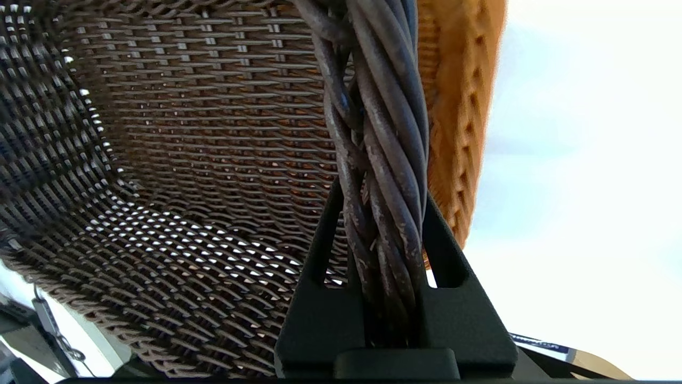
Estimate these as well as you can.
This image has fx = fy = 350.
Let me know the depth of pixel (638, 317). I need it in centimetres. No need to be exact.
30 centimetres
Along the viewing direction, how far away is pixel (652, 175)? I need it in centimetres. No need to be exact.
26 centimetres
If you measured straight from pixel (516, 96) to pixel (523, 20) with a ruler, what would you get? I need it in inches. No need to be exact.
2 inches
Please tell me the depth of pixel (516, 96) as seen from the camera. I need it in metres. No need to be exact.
0.28 metres
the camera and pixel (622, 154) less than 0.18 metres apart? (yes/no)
no
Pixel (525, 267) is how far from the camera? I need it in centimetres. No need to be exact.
33 centimetres
